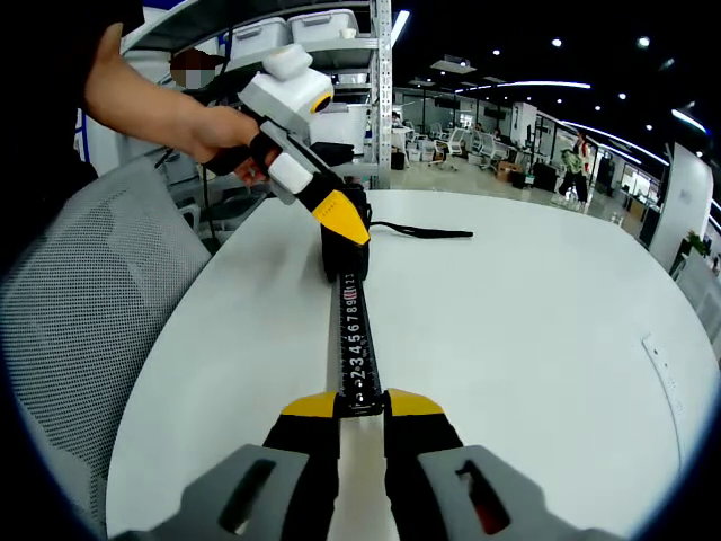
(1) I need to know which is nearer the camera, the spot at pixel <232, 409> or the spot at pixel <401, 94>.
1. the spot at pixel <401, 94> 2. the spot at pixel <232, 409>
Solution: 2.
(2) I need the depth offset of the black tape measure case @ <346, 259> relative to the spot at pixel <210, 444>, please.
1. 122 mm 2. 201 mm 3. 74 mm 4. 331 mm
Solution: 1.
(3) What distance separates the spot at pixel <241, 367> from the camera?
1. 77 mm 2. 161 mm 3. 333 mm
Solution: 2.
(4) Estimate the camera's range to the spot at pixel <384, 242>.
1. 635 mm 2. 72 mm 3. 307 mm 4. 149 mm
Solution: 3.
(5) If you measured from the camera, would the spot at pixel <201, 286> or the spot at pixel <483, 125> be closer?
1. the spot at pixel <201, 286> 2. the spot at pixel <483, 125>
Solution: 1.
